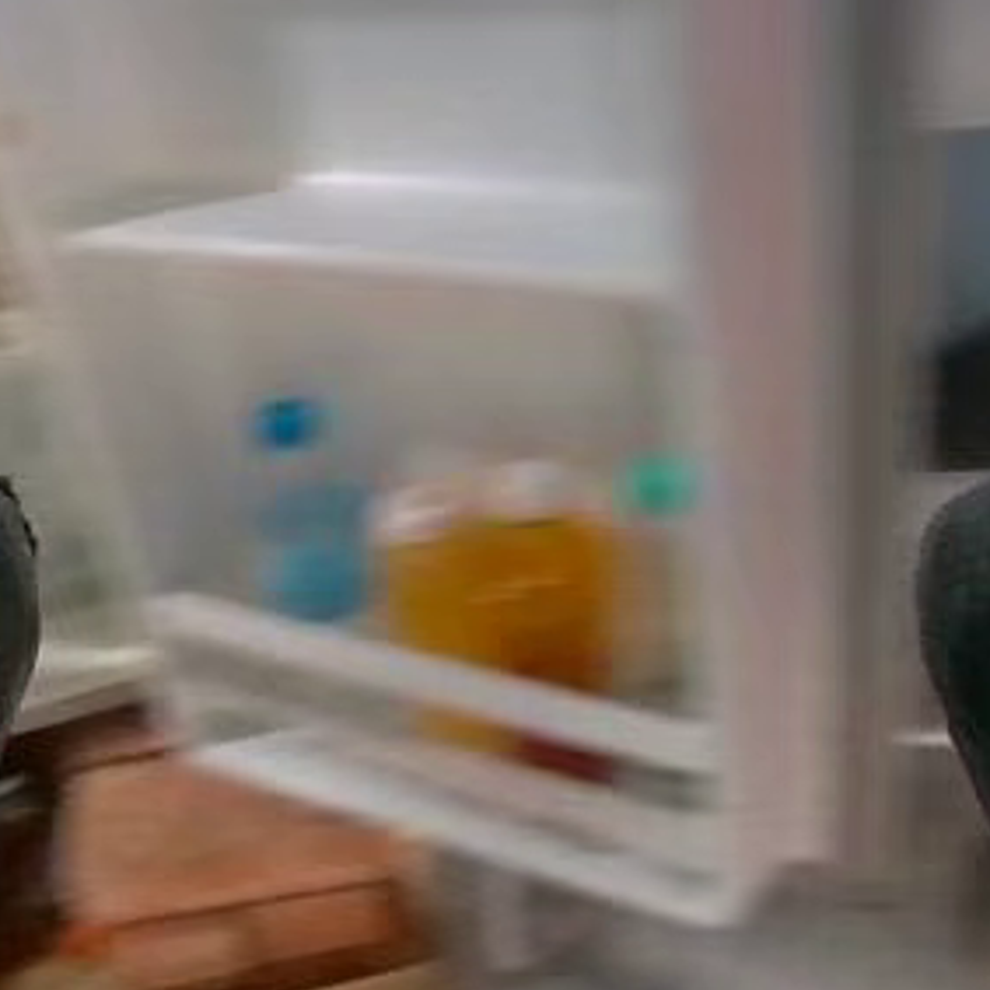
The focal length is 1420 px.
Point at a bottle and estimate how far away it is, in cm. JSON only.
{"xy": [313, 508], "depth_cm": 73.7}
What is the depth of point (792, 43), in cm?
48.3
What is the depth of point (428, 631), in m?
0.725
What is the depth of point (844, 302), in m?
0.548
